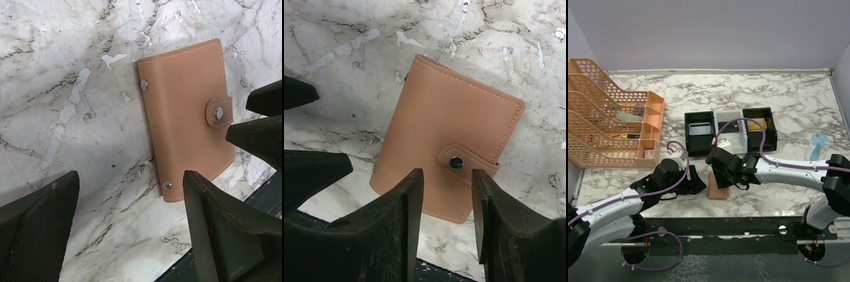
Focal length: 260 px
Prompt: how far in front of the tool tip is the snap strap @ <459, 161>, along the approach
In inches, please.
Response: 0.8 inches

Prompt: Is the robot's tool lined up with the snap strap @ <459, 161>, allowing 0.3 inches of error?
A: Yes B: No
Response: B: No

